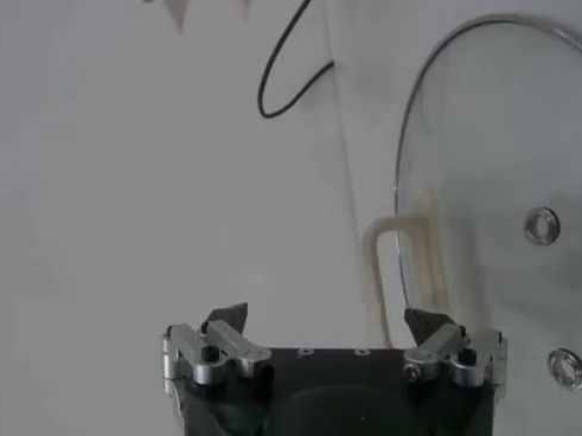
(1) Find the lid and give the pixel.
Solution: [543, 202]
